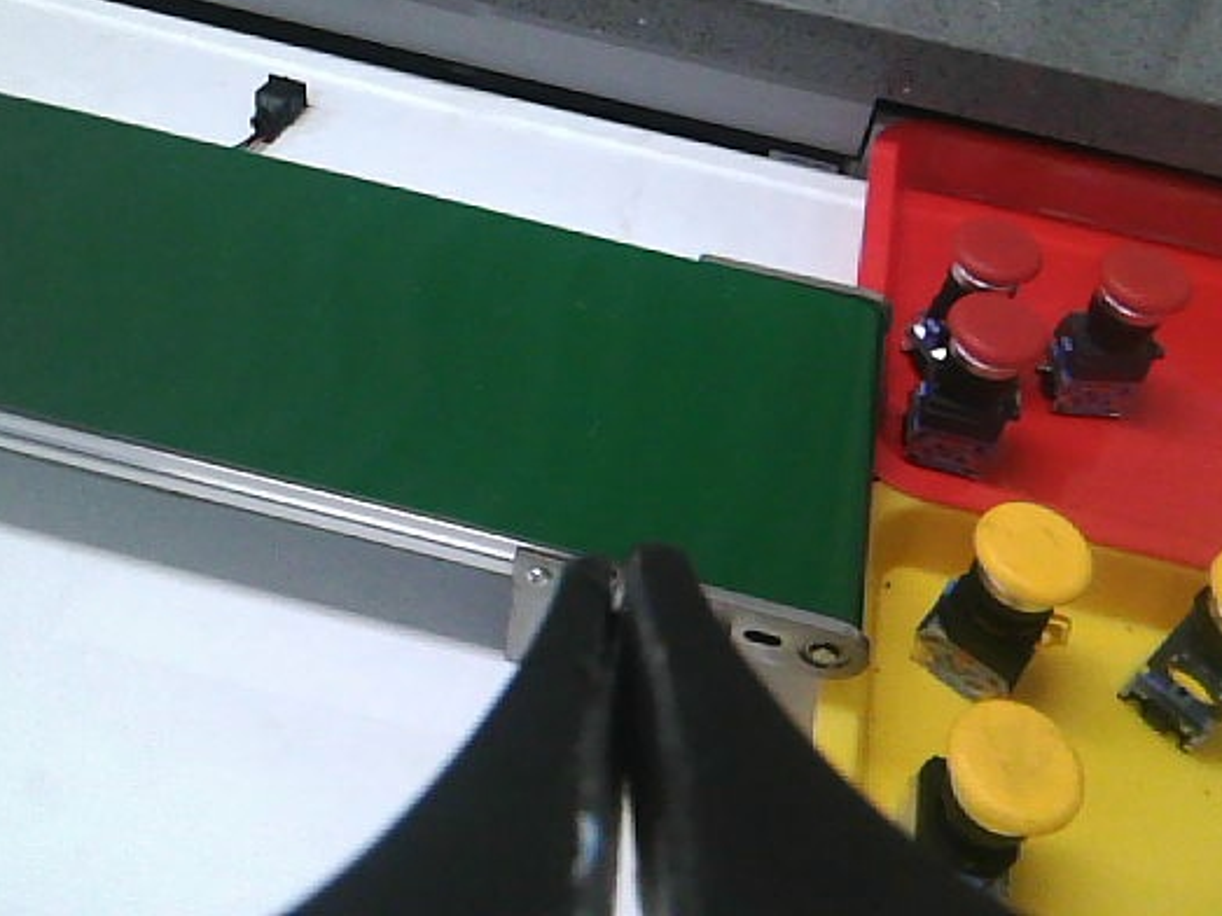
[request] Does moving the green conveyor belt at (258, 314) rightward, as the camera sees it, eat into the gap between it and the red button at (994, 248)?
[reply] Yes
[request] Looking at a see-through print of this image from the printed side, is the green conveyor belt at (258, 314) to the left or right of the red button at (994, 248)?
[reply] Left
